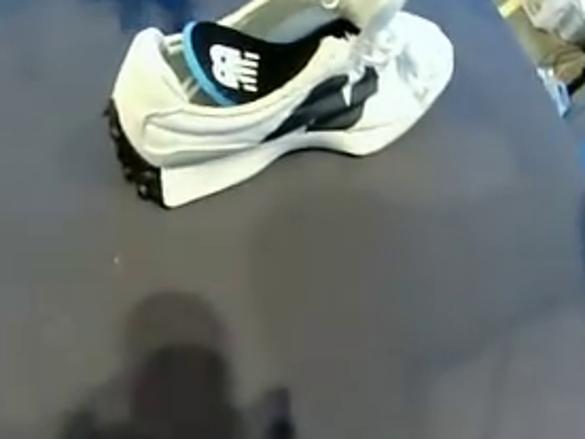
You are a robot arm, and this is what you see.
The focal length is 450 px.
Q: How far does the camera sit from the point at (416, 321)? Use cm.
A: It's about 32.0 cm away.
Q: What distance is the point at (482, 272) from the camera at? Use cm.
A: It's roughly 34.9 cm from the lens.
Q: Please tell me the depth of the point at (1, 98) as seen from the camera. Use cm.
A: About 30.8 cm from the camera.
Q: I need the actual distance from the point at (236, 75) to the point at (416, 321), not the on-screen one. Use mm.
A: About 213 mm.
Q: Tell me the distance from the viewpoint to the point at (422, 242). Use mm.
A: Approximately 344 mm.
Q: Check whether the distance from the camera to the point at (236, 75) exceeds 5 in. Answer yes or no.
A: yes
